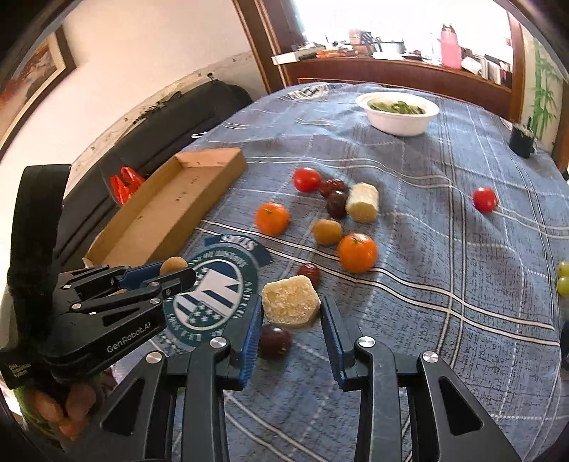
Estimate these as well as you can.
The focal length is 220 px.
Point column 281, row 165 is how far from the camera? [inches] 13.0
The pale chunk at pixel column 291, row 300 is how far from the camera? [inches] 4.4
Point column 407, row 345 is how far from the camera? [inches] 5.4
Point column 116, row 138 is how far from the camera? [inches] 37.9
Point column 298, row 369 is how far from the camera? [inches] 5.9
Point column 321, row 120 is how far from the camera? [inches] 15.9
